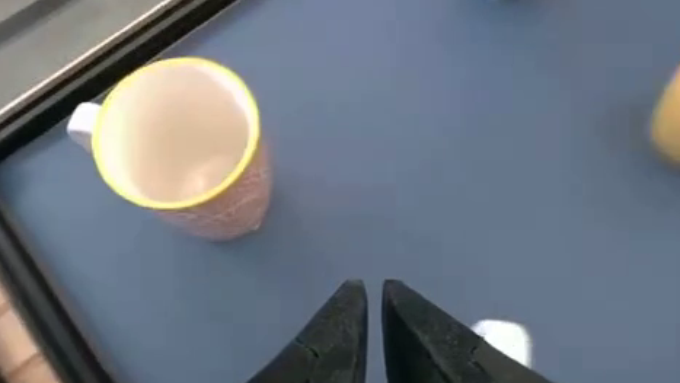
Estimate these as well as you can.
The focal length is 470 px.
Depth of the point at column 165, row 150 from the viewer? 0.287 metres
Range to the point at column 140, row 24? 0.374 metres
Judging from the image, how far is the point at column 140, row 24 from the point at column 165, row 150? 0.147 metres
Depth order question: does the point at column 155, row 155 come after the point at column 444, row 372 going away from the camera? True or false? true
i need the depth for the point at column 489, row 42 0.373 metres
